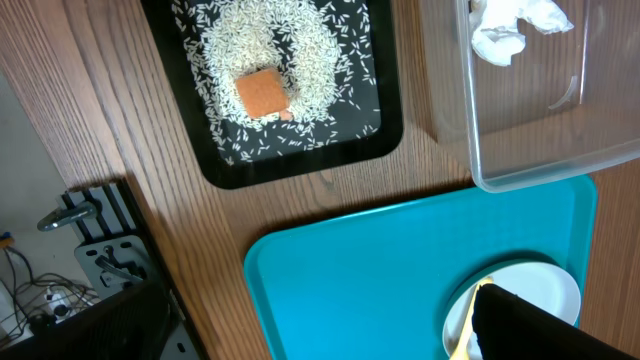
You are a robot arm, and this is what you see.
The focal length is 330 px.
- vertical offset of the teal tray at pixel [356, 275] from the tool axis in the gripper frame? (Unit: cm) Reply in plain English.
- In the gripper's frame, the vertical correction needed to align with the teal tray at pixel [356, 275] is 20.4 cm down.
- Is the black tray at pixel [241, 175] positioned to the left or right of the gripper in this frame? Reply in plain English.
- The side of the gripper that the black tray at pixel [241, 175] is on is the left.
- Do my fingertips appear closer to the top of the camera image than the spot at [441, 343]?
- Yes.
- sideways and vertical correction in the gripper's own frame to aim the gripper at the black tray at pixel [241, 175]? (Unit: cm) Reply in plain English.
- To center the black tray at pixel [241, 175] on the tool axis, the gripper moves 7.9 cm to the left and 6.6 cm down.
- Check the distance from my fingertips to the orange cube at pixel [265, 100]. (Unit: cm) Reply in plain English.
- The gap from the gripper tips to the orange cube at pixel [265, 100] is around 22.0 cm.
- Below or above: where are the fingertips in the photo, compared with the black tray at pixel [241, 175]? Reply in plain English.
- In the photo, the fingertips are below the black tray at pixel [241, 175].
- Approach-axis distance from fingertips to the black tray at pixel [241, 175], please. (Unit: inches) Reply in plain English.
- Along the gripper's pointing direction, the black tray at pixel [241, 175] lies ahead of the fingertips by 8.8 in.
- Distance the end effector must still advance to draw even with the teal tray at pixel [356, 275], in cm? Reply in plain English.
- Measured along the approach axis, the fingertips are short of the teal tray at pixel [356, 275] by 23.2 cm.
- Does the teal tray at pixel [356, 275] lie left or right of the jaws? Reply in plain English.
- The side of the gripper that the teal tray at pixel [356, 275] is on is the right.
